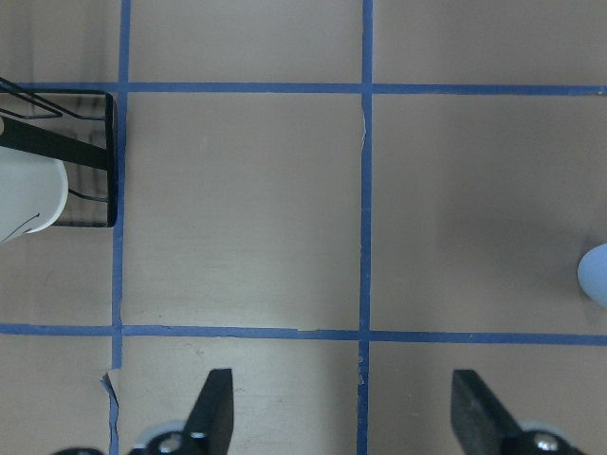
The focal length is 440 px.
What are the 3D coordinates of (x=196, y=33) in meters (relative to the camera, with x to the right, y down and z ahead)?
(-0.109, -0.191, 0.432)

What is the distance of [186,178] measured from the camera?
43.1 cm

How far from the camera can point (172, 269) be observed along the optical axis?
16.92 inches

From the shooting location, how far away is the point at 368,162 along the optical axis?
426mm

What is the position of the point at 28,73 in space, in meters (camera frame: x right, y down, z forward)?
(-0.278, -0.153, 0.435)

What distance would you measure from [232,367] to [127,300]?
0.122m

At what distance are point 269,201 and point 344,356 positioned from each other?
167 mm

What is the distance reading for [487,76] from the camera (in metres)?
0.424

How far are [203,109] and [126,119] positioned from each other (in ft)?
0.253

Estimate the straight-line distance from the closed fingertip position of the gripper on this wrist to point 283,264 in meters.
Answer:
0.270

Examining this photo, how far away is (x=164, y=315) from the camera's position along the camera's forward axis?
0.429m

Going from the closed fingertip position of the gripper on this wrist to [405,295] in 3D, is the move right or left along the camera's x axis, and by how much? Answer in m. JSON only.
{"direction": "right", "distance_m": 0.082}

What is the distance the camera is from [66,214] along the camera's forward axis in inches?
16.87

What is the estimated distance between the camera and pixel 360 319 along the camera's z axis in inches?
16.69

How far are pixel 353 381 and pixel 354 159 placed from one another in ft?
0.704

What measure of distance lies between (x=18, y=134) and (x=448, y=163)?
1.160ft

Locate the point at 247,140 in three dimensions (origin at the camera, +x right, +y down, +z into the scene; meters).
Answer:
(-0.059, -0.084, 0.429)

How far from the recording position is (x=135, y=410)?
0.428 m

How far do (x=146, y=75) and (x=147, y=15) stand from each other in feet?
0.197

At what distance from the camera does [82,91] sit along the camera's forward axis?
0.427 metres

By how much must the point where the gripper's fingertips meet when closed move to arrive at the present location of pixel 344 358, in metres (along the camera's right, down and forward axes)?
(0.024, 0.069, 0.263)

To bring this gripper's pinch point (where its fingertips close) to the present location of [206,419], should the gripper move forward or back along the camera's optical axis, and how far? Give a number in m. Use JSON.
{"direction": "back", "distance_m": 0.044}
